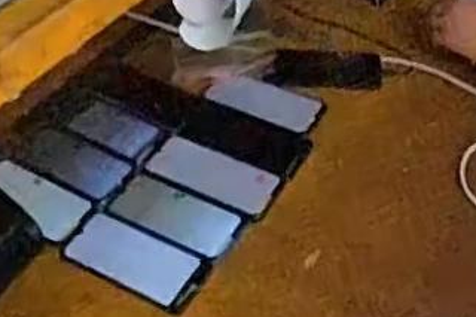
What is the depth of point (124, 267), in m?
0.932
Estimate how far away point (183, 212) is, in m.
0.983
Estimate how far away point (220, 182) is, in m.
1.039
